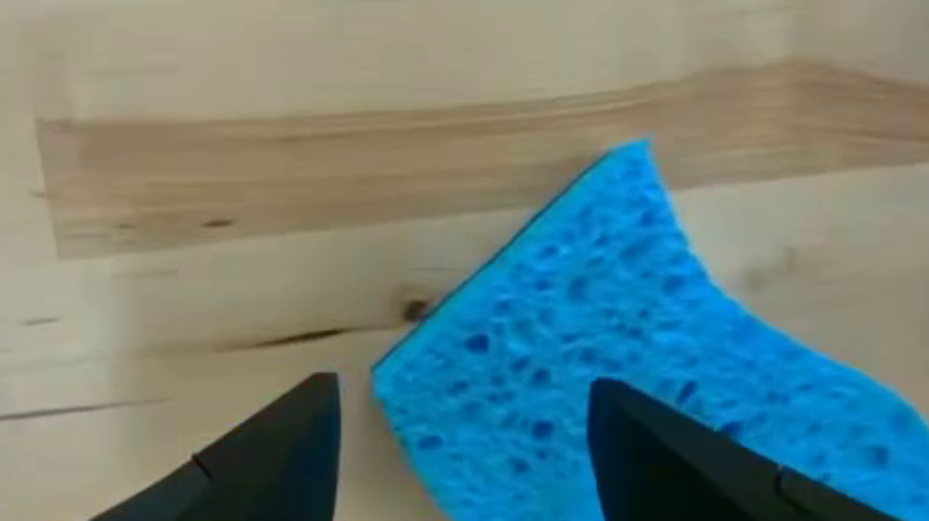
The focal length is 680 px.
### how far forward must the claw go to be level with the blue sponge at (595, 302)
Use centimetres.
1.4

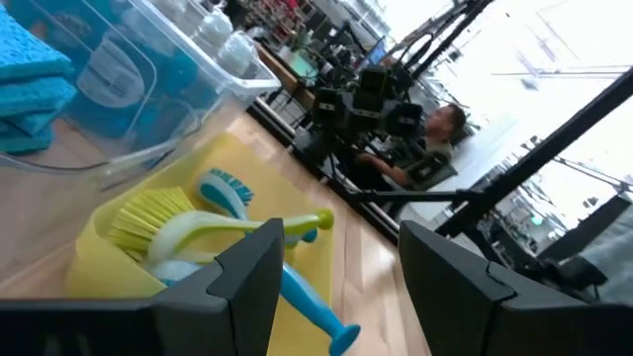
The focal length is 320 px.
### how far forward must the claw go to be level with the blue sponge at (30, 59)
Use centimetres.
12.5

